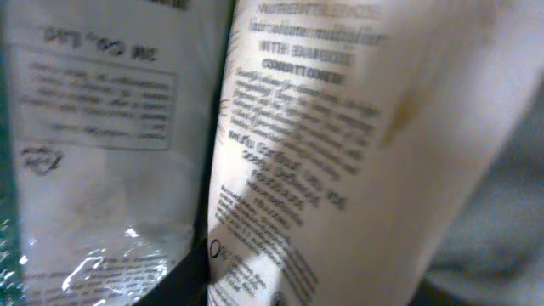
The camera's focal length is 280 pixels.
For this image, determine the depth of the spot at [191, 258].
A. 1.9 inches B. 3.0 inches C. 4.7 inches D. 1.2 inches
B
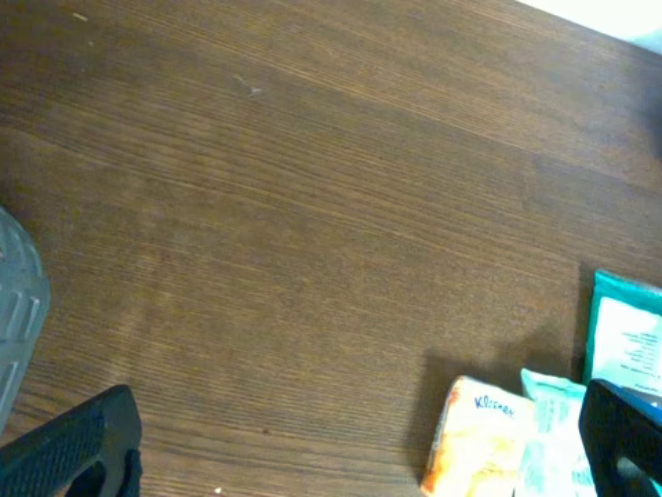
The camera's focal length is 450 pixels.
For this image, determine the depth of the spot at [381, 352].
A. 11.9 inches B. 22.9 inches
A
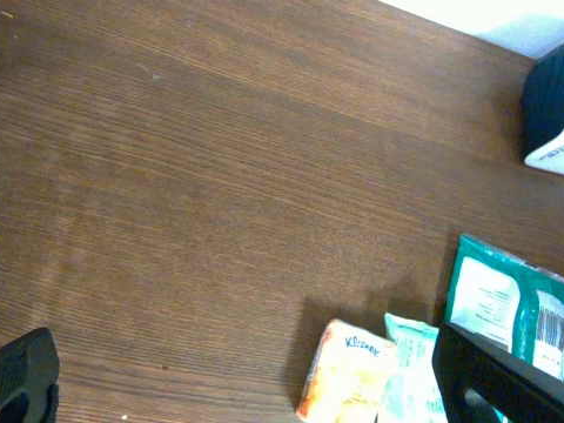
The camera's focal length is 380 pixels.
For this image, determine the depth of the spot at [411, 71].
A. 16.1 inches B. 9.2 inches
A
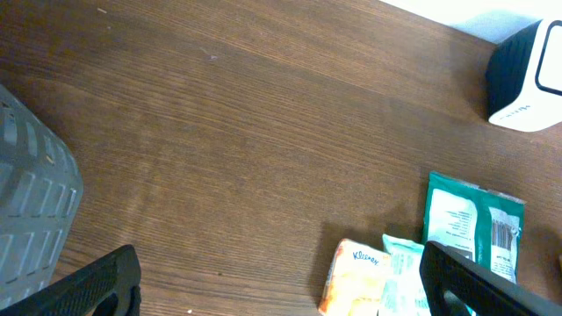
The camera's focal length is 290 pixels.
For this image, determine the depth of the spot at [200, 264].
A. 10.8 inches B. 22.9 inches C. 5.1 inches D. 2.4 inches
A
